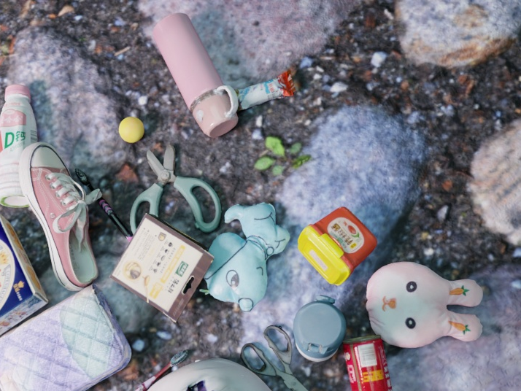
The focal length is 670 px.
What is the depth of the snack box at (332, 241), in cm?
96.0
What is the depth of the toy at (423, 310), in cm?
93.4
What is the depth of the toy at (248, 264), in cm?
99.0
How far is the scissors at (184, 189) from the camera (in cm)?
104.0
